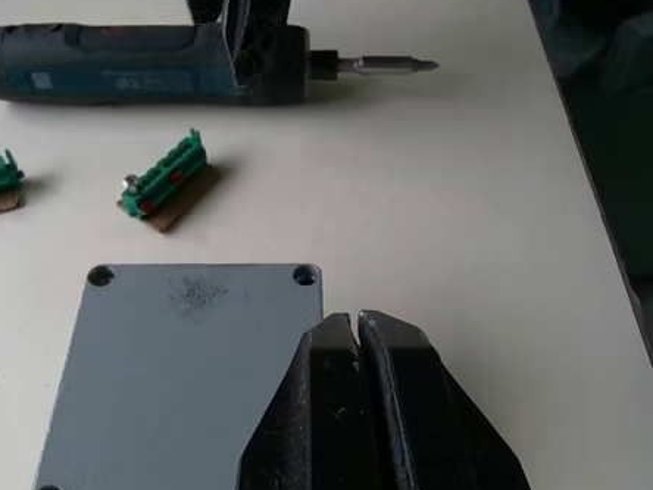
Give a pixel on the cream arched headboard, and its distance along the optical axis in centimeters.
I can't answer that: there isn't a cream arched headboard in the photo.
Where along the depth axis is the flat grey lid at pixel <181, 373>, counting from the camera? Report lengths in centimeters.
15.6 cm.
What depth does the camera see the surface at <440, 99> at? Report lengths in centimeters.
31.9 cm.
